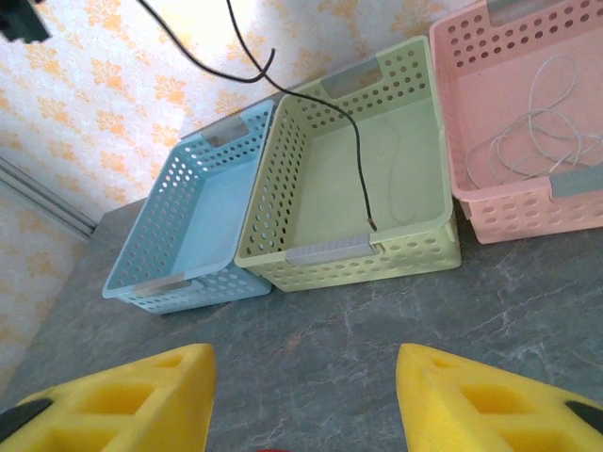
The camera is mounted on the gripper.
Question: depth of the spot at (240, 427)
Answer: Around 346 millimetres.

Question: am i right that the spot at (165, 423) is further from camera than the spot at (574, 43)
Reply YES or NO.
Answer: NO.

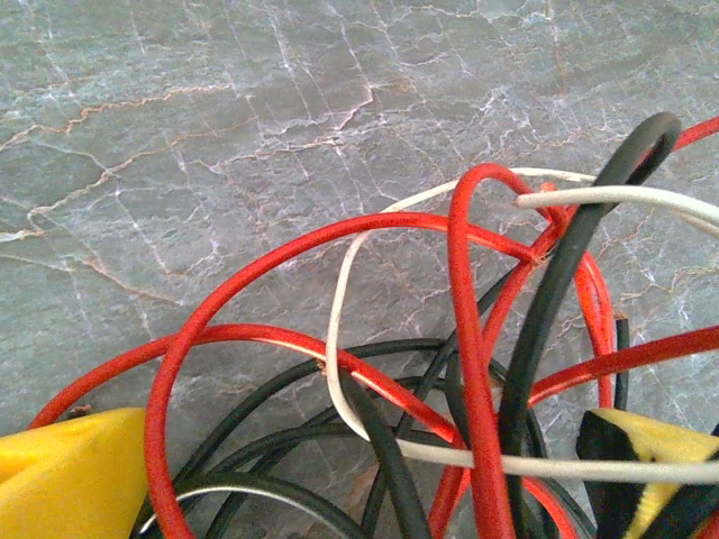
Question: depth of the spot at (330, 450)
Answer: Around 108 millimetres.

Question: am i right that the spot at (608, 111) is further from camera than the spot at (261, 501)
Reply YES or NO.
Answer: YES.

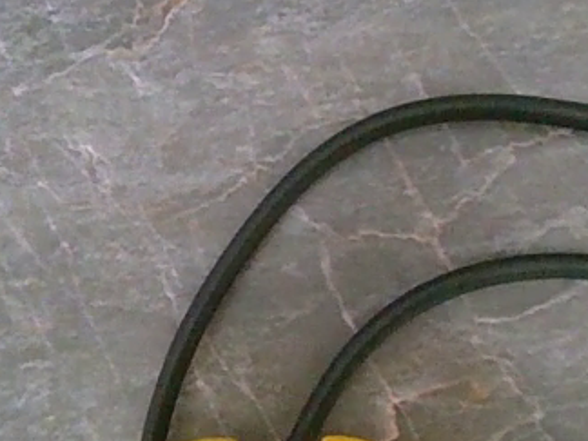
Question: depth of the spot at (62, 8)
Answer: Around 95 millimetres.

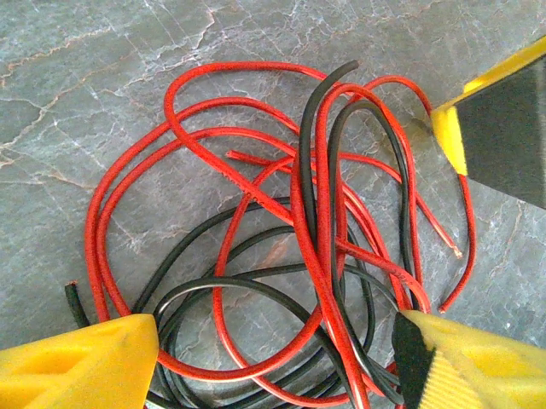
Question: depth of the spot at (136, 329)
Answer: Around 83 millimetres.

